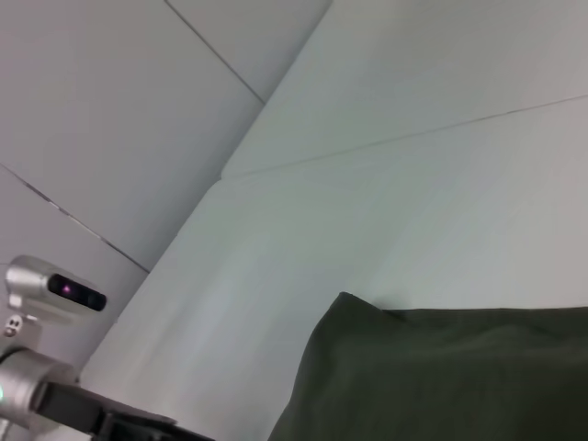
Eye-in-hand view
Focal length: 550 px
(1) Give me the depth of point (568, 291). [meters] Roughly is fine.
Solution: 0.36 m
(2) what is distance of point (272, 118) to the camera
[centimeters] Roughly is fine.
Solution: 103 cm
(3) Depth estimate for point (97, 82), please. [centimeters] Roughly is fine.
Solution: 96 cm
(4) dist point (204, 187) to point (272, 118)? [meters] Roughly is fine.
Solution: 0.19 m
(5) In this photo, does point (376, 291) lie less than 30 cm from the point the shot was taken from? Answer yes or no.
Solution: no
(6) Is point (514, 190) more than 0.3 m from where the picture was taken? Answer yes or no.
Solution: yes
